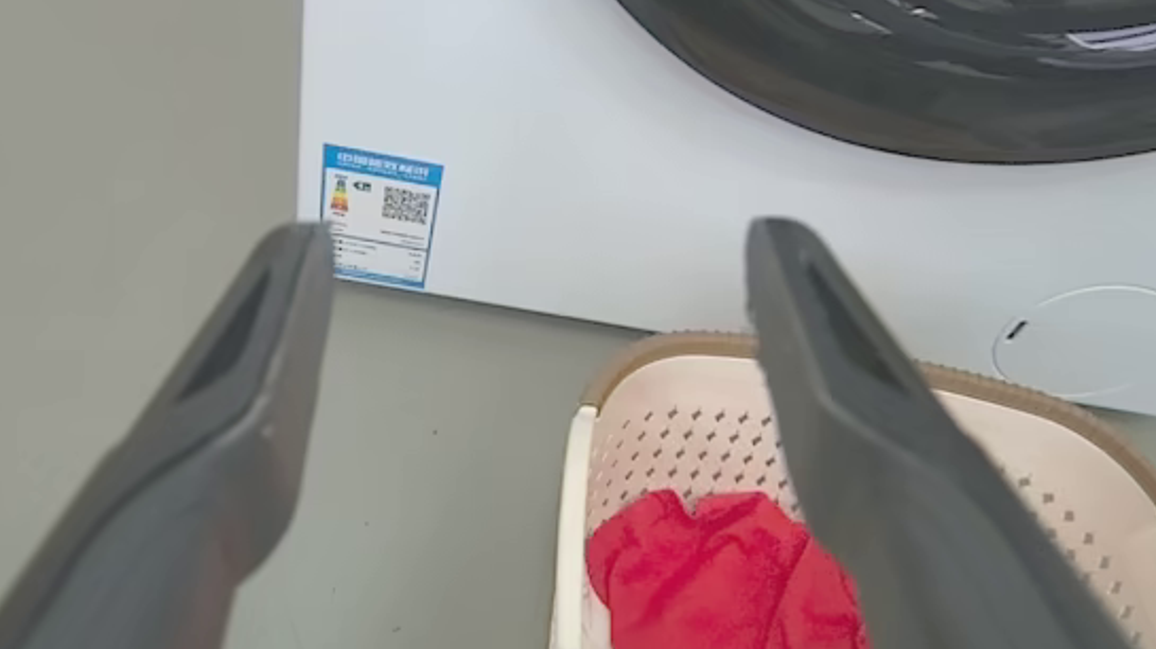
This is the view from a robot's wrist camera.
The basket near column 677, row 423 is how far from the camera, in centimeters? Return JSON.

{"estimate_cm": 55.9}

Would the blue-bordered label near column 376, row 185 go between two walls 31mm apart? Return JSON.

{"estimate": false}

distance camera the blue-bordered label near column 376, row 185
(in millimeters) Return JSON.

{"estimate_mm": 635}

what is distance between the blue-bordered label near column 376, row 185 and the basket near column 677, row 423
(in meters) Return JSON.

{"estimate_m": 0.229}

